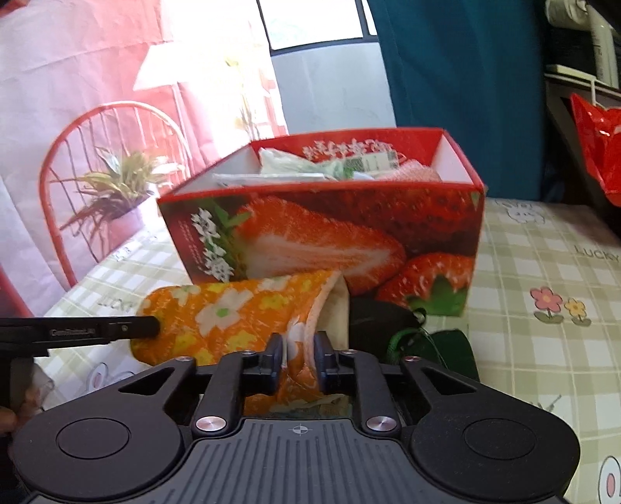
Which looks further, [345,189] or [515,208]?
[515,208]

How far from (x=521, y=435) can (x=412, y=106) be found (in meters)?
0.517

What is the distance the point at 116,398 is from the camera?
0.192 feet

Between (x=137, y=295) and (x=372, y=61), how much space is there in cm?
199.4

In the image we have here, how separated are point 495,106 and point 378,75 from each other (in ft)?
5.439

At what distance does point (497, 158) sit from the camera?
0.386 m

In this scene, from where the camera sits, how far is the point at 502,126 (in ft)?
1.121

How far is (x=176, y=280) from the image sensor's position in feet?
1.255

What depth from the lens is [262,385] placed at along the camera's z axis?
89 millimetres

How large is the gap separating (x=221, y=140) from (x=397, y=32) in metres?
0.588

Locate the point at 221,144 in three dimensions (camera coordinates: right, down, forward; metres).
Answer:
(-0.226, -0.379, 0.782)

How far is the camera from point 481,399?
0.058 m

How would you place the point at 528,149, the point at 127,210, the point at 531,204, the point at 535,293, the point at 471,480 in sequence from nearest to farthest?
1. the point at 471,480
2. the point at 535,293
3. the point at 528,149
4. the point at 531,204
5. the point at 127,210

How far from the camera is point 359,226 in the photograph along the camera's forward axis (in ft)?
0.712

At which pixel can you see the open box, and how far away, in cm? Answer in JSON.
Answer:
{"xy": [330, 233], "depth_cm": 23.0}

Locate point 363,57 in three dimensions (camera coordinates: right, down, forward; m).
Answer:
(0.440, -1.444, 1.525)

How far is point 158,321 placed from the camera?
0.741 feet

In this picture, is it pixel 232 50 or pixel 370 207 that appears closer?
pixel 370 207
